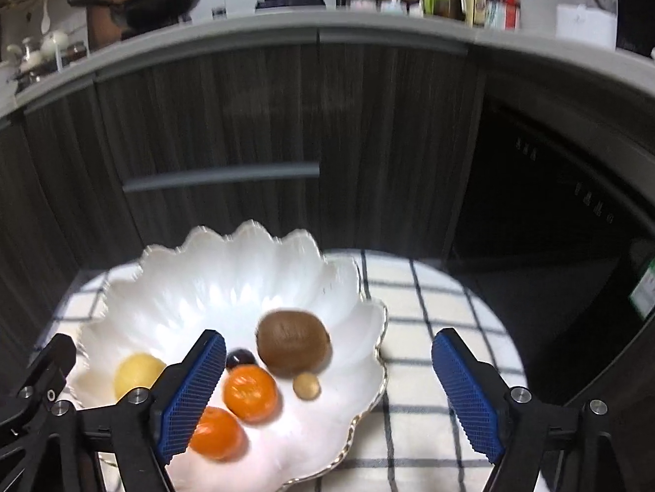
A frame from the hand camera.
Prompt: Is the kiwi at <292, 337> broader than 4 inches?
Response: no

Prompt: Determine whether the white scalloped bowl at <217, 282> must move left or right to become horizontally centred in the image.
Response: right

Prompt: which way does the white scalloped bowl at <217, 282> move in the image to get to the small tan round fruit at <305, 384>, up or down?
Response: down

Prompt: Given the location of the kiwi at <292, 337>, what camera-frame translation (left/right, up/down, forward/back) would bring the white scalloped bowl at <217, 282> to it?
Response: right: 4 inches, down: 1 inch and back: 4 inches

